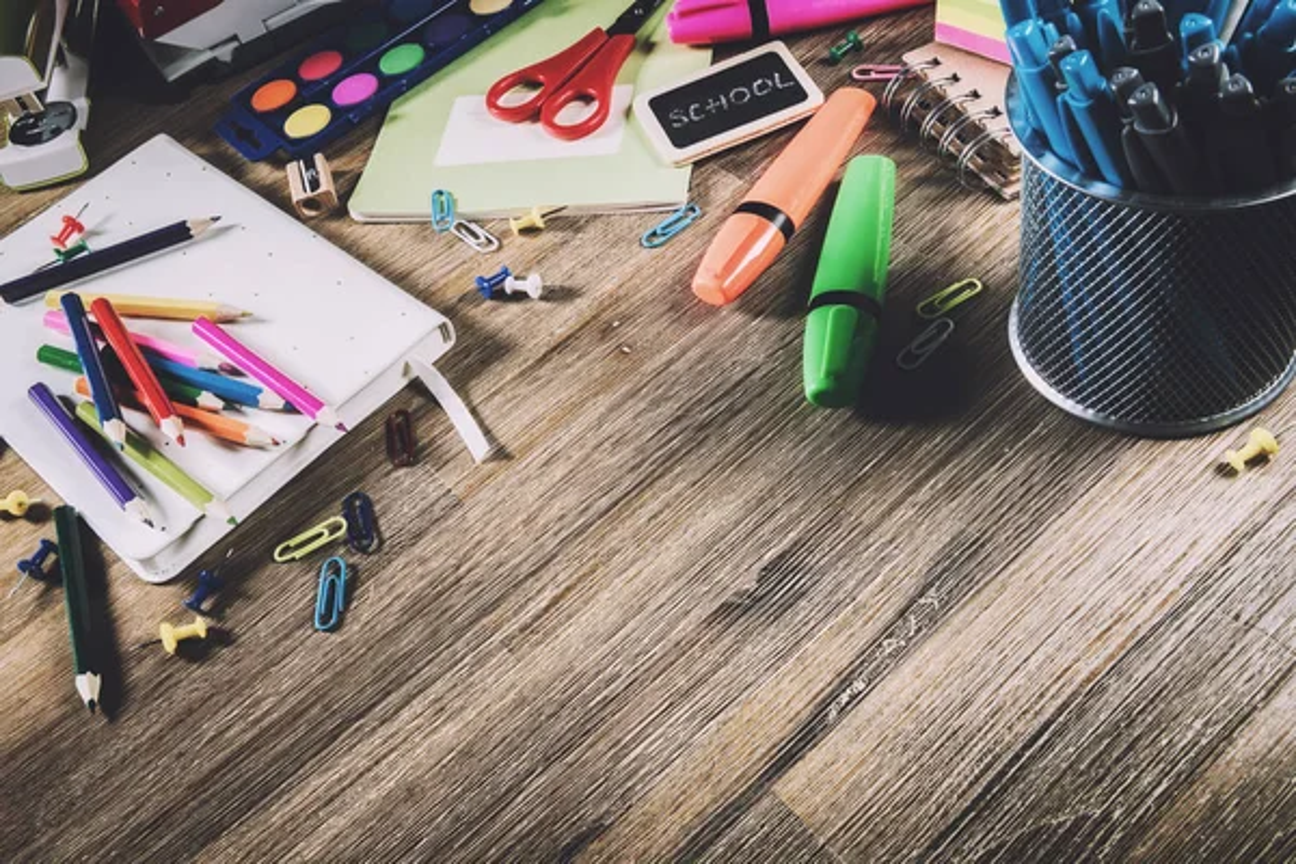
the pink colored pencil at (150, 344) long side - 3.0 in.
distance between the colored pencil at (76, 605) and the green highlighter at (849, 284) - 12.2 in.
the orange highlighter at (783, 197) est. width - 0.9 in.
